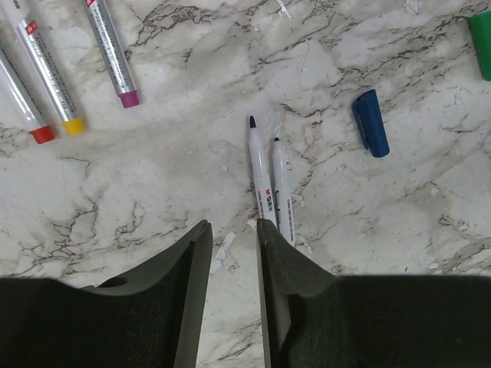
[request] If the gripper were directly over the magenta cap @ (130, 100) but should be over the blue cap @ (365, 107), which way should it shift to correct the error, right or left?
[reply] Right
[request] Assuming the lens faces north, is the blue cap @ (365, 107) east or west of the magenta cap @ (130, 100)?
[reply] East
[request] To extend this photo's scene beyond the green cap @ (479, 23), continuing away from the gripper, should I add canvas on the right or left edge?
[reply] Right
